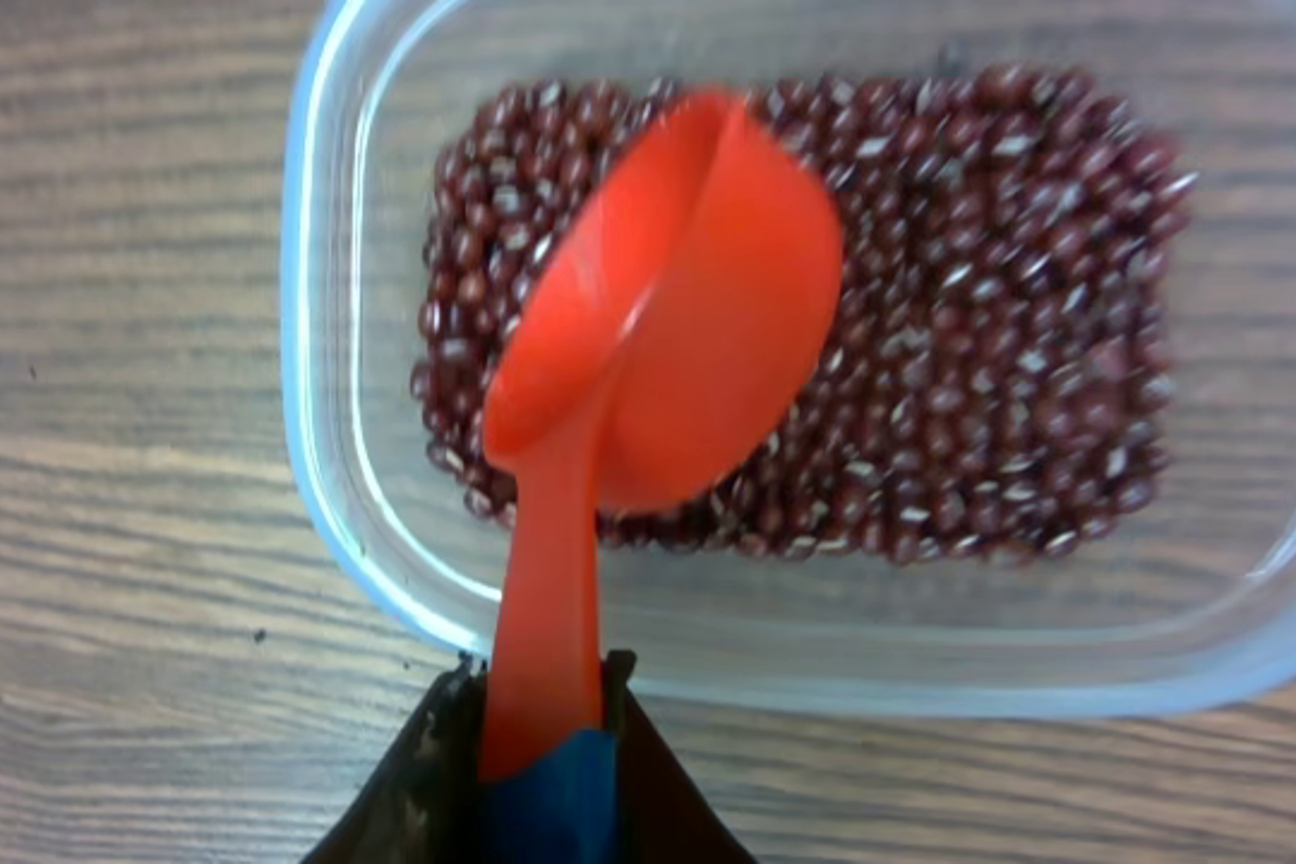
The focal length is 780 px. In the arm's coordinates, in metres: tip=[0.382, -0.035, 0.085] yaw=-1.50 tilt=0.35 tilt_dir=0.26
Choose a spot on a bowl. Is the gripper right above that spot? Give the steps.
Bowl: pixel (1160, 625)
Spot straight below the gripper: (546, 714)
Error right in the picture: about 0.134 m
Error up in the picture: about -0.016 m, after correcting for the viewing angle (in raw pixels, the point is above the landing spot)
Picture right, in the arm's axes = (cos(yaw), sin(yaw)) = (cos(-1.50), sin(-1.50)) = (0.071, -0.997)
Picture up, in the arm's axes = (-sin(yaw), cos(yaw)) = (0.997, 0.071)
Move = error right * picture right + error up * picture up = 0.134 * (0.071, -0.997) + (-0.016) * (0.997, 0.071) = (-0.006, -0.135) m
New position = tip + move = (0.382, -0.035) + (-0.006, -0.135) = (0.376, -0.170) m
Length of the move = sqrt((-0.006)^2 + (-0.135)^2) = 0.135 m
Lined up (within 0.02 m)? 0.135 >= 0.02, so no
